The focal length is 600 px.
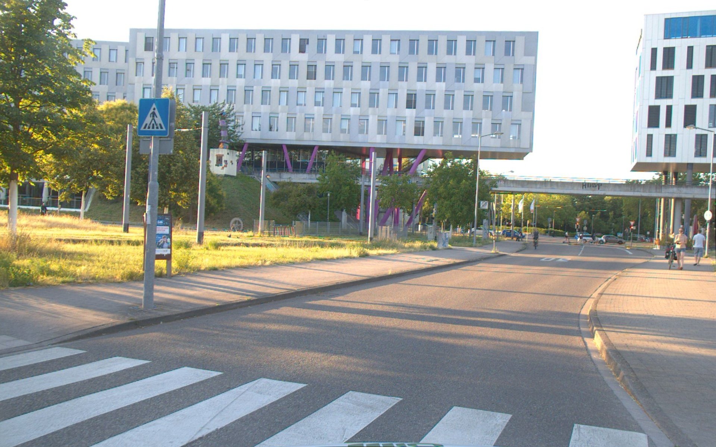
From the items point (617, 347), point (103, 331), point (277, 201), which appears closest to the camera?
point (617, 347)

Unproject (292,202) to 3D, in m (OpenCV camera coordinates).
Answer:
(-7.18, -1.64, 60.25)

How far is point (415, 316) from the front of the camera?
10305mm

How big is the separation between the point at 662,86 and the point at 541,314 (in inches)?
2978

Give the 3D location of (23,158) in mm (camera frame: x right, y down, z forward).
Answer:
(-9457, -1638, 16743)

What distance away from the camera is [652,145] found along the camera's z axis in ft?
249

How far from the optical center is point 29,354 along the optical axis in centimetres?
660

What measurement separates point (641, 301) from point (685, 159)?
71.7m

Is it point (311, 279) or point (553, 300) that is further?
point (311, 279)

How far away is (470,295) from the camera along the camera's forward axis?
13.7m

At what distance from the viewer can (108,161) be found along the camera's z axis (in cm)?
4691

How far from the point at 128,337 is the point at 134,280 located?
5186mm

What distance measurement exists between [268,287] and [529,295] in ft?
19.6

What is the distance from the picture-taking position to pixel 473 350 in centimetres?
748

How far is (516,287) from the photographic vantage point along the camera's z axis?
15749 millimetres

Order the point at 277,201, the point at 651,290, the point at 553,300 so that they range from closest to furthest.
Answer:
the point at 553,300
the point at 651,290
the point at 277,201

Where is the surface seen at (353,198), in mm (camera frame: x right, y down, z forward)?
(-1149, -2214, 65668)

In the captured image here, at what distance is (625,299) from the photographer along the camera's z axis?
1267 cm

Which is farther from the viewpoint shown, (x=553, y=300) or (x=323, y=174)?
(x=323, y=174)

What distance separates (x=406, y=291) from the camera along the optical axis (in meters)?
14.1

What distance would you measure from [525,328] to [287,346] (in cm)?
387

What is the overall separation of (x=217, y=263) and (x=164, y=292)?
5531 mm
